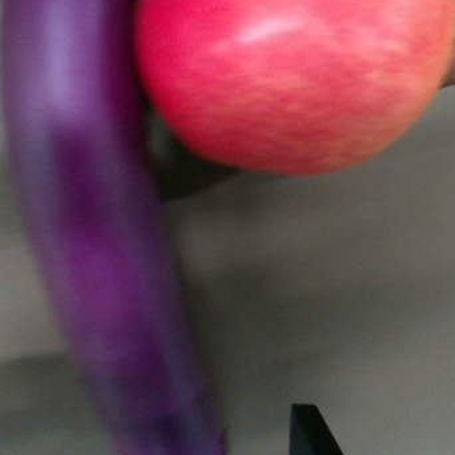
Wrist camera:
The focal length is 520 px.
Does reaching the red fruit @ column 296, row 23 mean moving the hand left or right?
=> Pretty sure it's right.
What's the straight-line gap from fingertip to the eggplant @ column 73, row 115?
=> I estimate 4 in.
